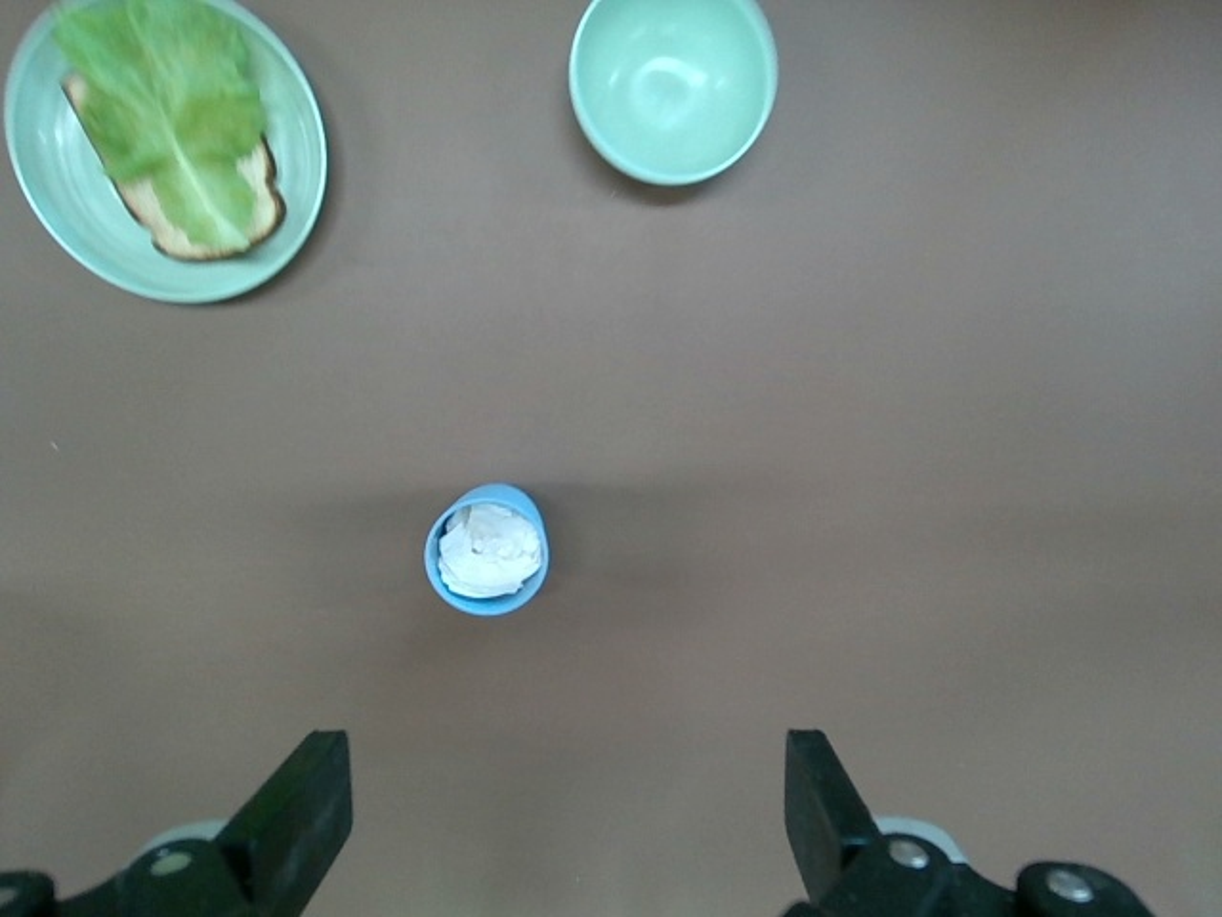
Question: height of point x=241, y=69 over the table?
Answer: 0.027 m

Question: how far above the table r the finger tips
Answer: 0.415 m

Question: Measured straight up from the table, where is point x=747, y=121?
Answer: 0.037 m

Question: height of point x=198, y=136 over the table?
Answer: 0.036 m

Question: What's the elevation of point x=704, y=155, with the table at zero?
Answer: 0.022 m

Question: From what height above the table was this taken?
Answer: 0.565 m

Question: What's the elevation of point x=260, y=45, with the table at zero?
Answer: 0.020 m

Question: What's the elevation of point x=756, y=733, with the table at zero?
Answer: 0.000 m

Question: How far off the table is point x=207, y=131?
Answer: 0.034 m

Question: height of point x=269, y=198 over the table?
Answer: 0.018 m

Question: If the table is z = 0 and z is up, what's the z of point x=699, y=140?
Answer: 0.016 m

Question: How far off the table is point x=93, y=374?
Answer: 0.000 m

